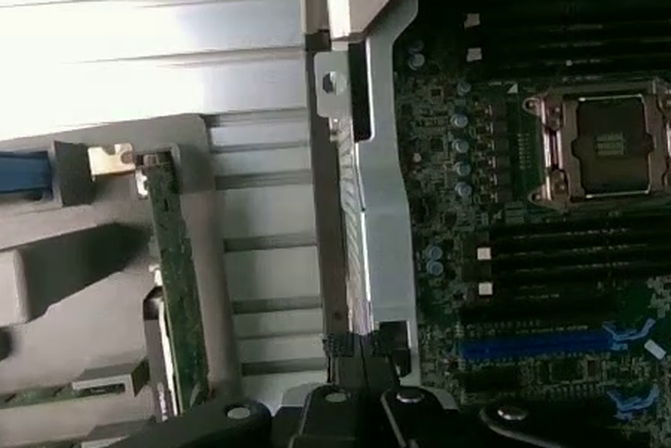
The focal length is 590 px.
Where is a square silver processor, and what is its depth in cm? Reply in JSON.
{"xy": [609, 133], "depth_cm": 35.4}
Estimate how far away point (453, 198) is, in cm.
35.4
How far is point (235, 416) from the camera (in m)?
0.099
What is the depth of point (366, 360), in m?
0.131
